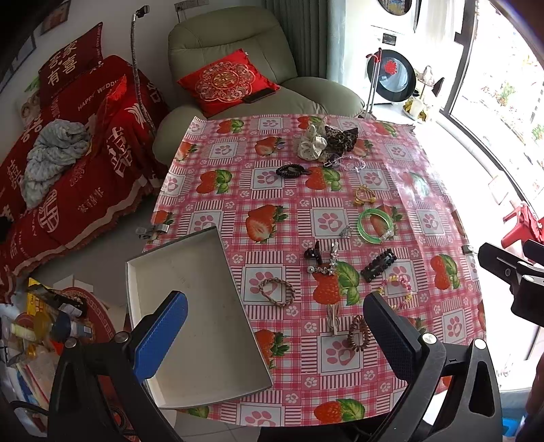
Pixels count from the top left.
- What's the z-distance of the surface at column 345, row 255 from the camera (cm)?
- 36.6 centimeters.
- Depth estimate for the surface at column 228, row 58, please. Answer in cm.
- 84.6 centimeters.
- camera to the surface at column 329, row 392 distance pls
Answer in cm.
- 25.2 centimeters.
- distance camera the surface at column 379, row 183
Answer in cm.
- 44.7 centimeters.
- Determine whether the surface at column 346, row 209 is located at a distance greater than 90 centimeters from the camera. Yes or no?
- No.
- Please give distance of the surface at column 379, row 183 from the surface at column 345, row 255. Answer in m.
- 0.215 meters.
